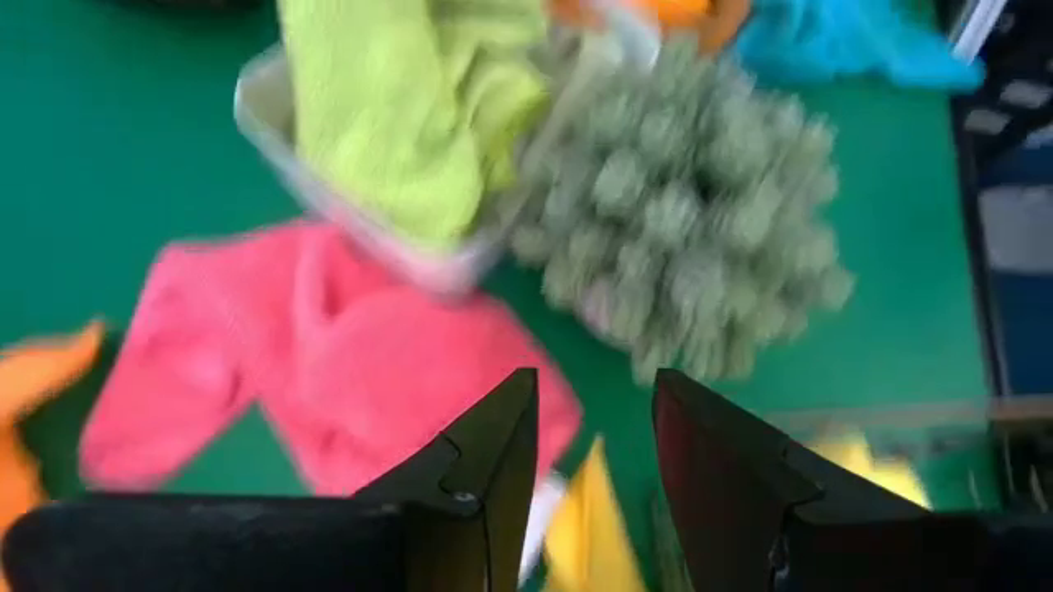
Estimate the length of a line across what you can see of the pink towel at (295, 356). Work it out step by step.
Actual size: about 21.6 cm
Edges: (120, 354), (550, 361)
Size in the image = sqrt((550 - 120)^2 + (361 - 354)^2) = 430 px
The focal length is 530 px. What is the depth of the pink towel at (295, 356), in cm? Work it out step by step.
Depth = focal length * actual size / size in the image = 530 * 21.6 / 430 = 26.6 cm
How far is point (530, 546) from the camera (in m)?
0.267
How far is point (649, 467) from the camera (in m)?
0.296
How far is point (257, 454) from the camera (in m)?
0.267
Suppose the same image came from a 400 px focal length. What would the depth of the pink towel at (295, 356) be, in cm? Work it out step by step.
Depth = focal length * actual size / size in the image = 400 * 21.6 / 430 = 20.1 cm
